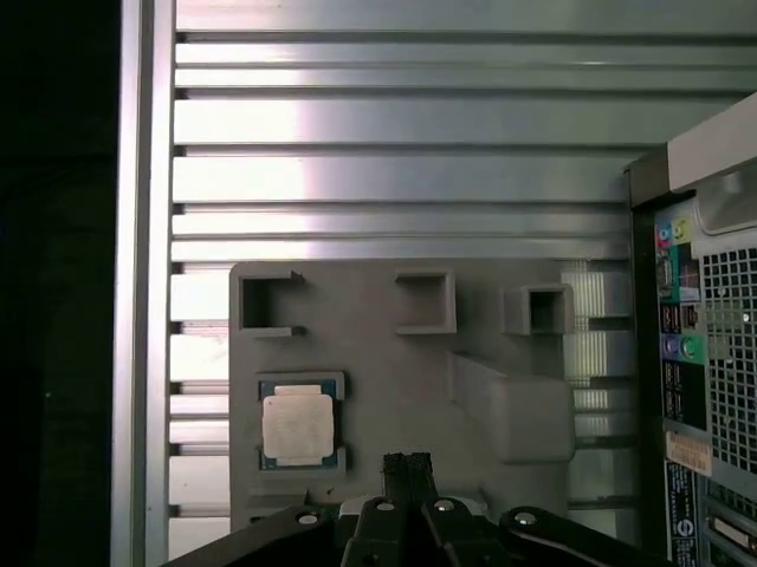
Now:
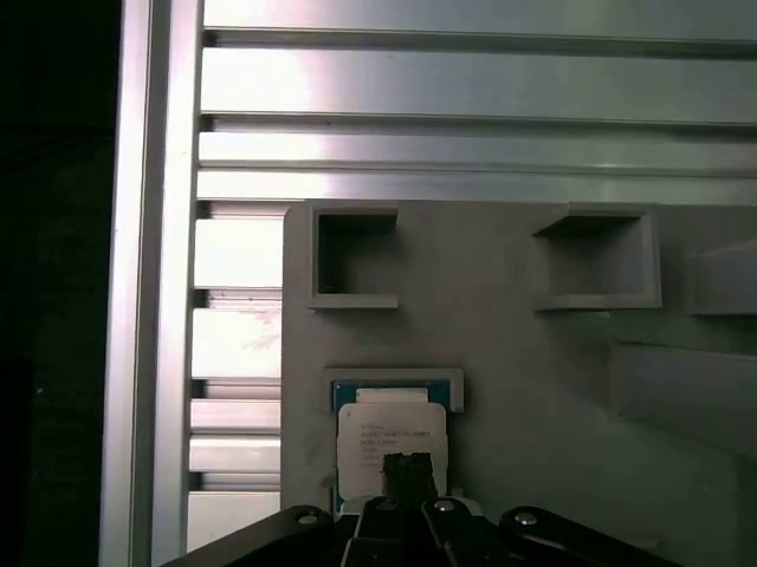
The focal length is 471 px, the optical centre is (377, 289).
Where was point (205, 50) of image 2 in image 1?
[175, 159]
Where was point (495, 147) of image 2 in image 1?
[372, 221]
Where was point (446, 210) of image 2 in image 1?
[337, 266]
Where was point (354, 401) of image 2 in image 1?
[273, 394]
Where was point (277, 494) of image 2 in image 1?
[227, 457]
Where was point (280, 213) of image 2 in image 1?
[229, 267]
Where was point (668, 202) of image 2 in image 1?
[492, 256]
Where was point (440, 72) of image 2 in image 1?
[334, 171]
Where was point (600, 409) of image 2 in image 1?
[441, 397]
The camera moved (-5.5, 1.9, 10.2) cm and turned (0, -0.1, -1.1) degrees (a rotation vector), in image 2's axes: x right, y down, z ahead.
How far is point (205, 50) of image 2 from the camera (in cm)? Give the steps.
Same point in image 1: (175, 159)
Lens distortion: small
With the camera's turn undone = (175, 159) rotated by (0, 0.1, 1.1) degrees = (179, 155)
Parallax in y = 155 − 50 = 105 px
Pixels from centre = 155 − 289 = -134 px
Depth = (focal length × move down − pixels from centre × move ahead) ÷ parallax = (471 × 1.9 − (-134) × 10.2) ÷ 105 = (894.9 − (-1366.8)) ÷ 105 = 2261.7 ÷ 105 = 21.5 cm
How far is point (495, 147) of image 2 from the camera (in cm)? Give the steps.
Same point in image 1: (372, 221)
Lens distortion: small
With the camera's turn undone = (372, 221) rotated by (0, 0.1, 1.1) degrees = (374, 221)
Parallax in x = 374 − 495 = -121 px
Pixels from centre = 374 − 377 = -3 px
Depth = (focal length × move right − pixels from centre × move ahead) ÷ parallax = (471 × (-5.5) − (-3) × 10.2) ÷ (-121) = (-2590.5 − (-30.6)) ÷ (-121) = -2559.9 ÷ (-121) = 21.2 cm
